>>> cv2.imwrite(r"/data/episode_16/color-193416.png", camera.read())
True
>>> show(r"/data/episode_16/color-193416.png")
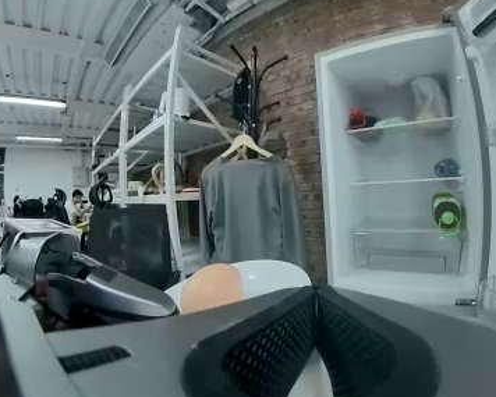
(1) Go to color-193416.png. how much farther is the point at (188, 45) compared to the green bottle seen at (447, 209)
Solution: Approximately 742 millimeters.
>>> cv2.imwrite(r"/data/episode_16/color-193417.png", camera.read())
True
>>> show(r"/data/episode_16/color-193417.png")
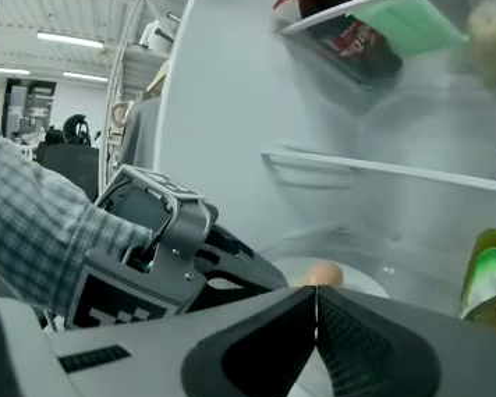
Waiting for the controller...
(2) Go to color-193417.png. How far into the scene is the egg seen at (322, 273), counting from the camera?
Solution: I'd say 202 millimeters.
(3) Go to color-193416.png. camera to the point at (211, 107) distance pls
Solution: 1942 millimeters.
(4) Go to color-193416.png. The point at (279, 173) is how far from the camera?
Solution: Looks like 878 millimeters.
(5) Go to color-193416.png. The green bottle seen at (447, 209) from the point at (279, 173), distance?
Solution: My estimate is 650 millimeters.
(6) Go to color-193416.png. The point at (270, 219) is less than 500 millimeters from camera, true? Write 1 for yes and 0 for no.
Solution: 0
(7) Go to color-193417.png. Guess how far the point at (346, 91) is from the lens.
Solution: The camera is 387 millimeters from the point at (346, 91).
